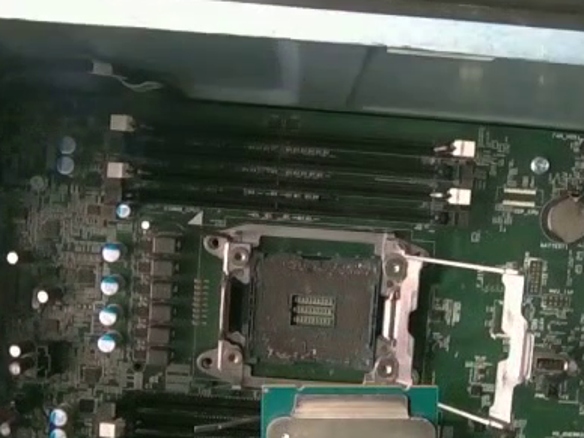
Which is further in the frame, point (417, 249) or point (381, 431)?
point (417, 249)

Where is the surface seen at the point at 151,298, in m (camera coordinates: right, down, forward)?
(-0.064, 0.037, 0.274)

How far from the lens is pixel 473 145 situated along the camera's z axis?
0.833ft

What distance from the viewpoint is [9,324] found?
279 mm

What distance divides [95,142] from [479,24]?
0.201 metres

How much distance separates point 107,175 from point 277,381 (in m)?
0.122

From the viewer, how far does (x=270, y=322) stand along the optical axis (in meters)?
0.274

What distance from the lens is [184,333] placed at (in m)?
0.278

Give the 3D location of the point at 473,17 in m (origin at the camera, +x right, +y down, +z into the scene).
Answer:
(0.038, -0.042, 0.123)

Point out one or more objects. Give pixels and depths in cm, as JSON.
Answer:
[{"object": "open black square socket", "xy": [310, 310], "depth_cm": 27.3}]

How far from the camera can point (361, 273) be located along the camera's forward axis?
10.69 inches

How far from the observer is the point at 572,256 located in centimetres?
27.3

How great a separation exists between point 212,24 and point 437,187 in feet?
0.552

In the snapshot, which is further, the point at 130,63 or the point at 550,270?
the point at 550,270

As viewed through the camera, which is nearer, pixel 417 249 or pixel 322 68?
pixel 322 68

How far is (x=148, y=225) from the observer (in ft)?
0.906

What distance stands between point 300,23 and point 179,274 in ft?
0.575

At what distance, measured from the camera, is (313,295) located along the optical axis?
0.273 meters
